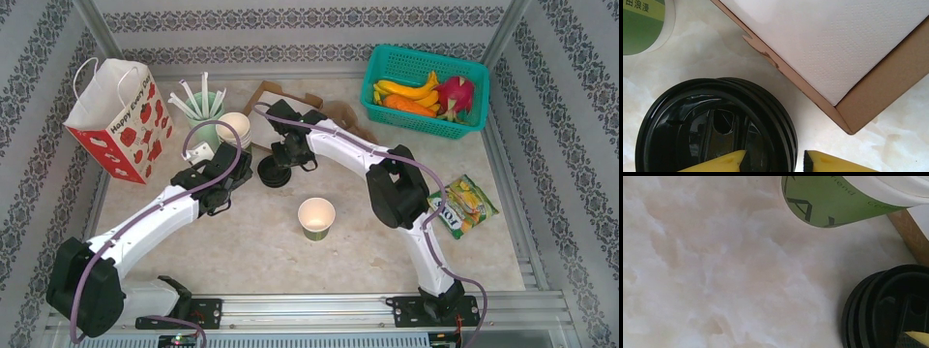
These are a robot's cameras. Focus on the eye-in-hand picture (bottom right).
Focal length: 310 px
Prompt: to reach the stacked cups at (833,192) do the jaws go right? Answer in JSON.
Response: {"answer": true}

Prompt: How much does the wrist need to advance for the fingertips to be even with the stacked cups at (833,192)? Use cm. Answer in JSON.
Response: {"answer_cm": 9.4}

